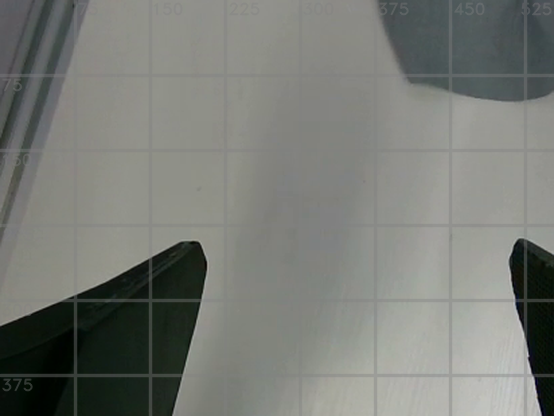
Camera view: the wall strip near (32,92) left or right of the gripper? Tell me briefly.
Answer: Left, judging by the image.
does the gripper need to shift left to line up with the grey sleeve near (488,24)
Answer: nope
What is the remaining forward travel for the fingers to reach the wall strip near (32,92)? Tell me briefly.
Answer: Close to 0.27 m.
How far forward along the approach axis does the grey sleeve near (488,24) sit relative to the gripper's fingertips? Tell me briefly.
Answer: Roughly 0.32 m.
